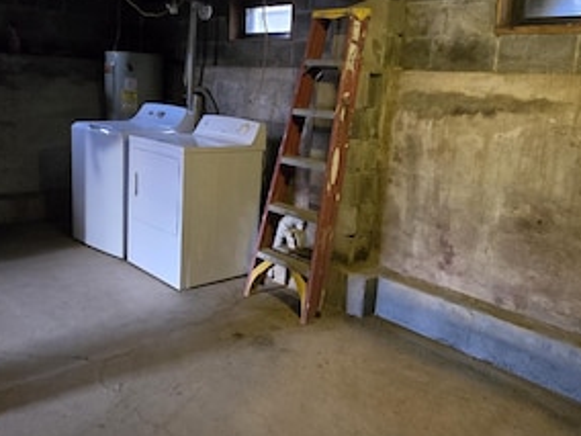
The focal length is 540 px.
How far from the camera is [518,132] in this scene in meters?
2.59

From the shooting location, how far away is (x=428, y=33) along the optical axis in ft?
9.57

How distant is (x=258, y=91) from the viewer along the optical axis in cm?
401

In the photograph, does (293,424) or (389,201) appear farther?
(389,201)

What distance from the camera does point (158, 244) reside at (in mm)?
3506

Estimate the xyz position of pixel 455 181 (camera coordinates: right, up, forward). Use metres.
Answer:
(0.90, 0.21, 2.89)

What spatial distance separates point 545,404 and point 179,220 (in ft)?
7.11

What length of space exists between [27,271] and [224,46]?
2189 mm

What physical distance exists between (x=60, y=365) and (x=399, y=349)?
1.64 m

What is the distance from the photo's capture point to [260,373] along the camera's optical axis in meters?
2.51

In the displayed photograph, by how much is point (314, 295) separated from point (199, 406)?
40.0 inches

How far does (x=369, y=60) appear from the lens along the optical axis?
299 cm

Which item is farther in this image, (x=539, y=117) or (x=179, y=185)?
(x=179, y=185)

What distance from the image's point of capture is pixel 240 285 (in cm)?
354

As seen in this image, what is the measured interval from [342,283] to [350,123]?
947 mm

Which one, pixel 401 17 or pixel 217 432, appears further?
pixel 401 17

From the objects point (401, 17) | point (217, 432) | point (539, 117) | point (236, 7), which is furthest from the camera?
point (236, 7)

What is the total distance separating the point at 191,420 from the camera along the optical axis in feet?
7.07

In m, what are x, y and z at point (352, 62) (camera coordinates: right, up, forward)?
(0.35, 0.86, 2.89)

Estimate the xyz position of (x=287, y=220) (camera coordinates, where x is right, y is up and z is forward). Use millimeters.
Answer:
(-13, 0, 3415)

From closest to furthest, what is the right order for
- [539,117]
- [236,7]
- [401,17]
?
[539,117], [401,17], [236,7]

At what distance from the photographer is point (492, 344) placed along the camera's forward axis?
270cm

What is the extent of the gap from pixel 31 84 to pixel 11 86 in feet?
0.54
